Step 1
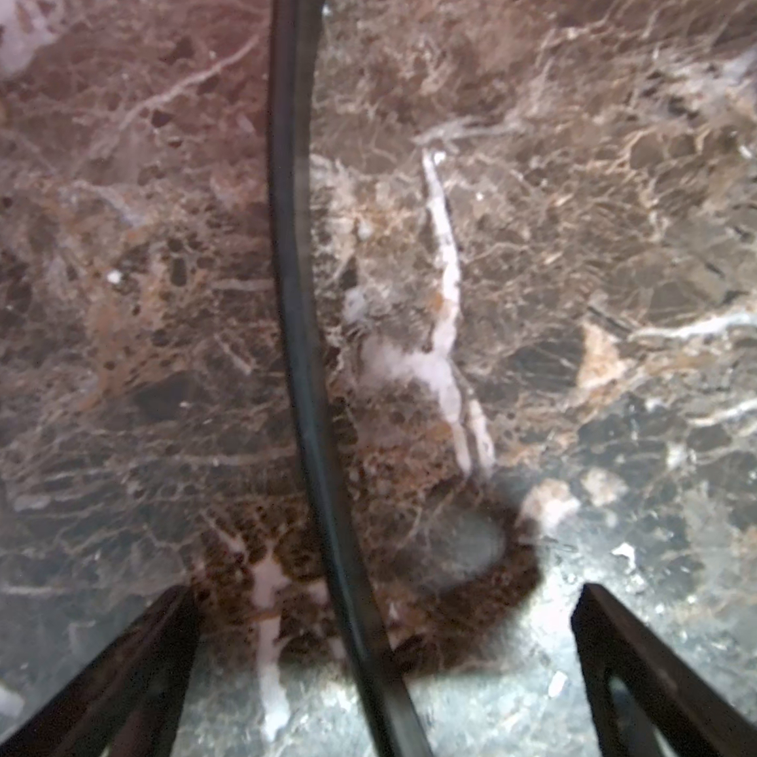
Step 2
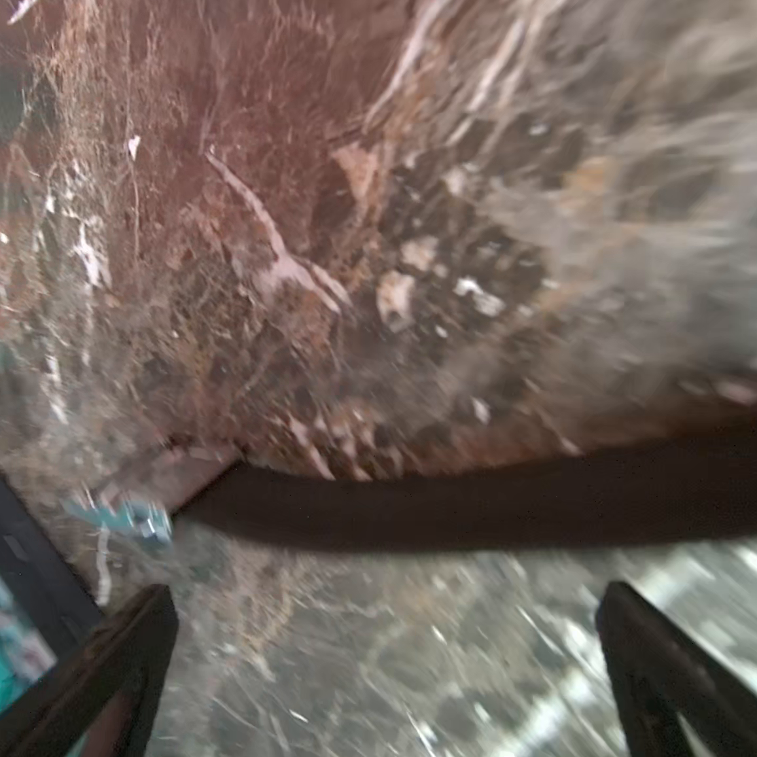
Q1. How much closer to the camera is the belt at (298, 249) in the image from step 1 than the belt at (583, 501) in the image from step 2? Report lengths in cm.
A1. 2.9cm

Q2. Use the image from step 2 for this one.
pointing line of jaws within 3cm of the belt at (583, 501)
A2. no

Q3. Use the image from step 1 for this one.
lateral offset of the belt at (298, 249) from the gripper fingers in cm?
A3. left by 1.8cm

